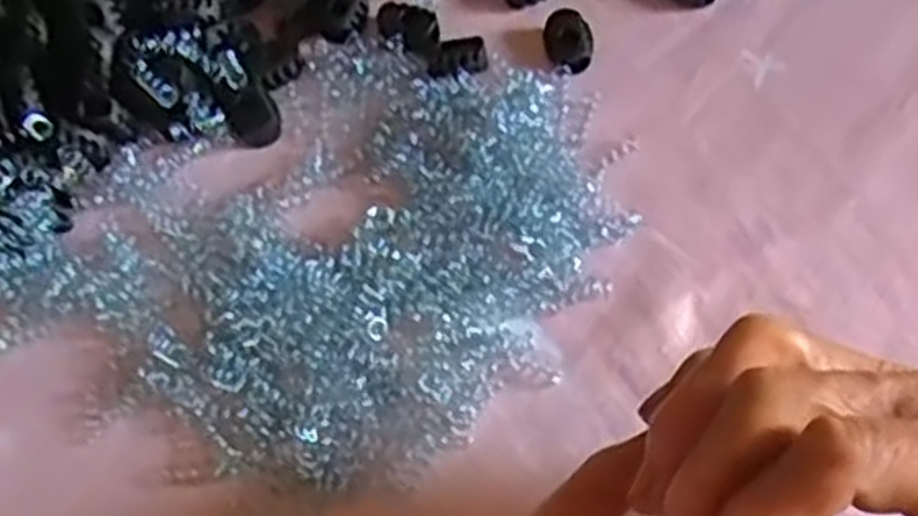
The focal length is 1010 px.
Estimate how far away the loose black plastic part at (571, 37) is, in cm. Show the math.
Endpoints: (570, 8), (570, 73)
Physical size ~ 2.3 cm
Size in pixels = 73 - 8 = 65 px
Depth = focal length * physical size / size in pixels = 1010 * 2.3 / 65 = 35.7 cm
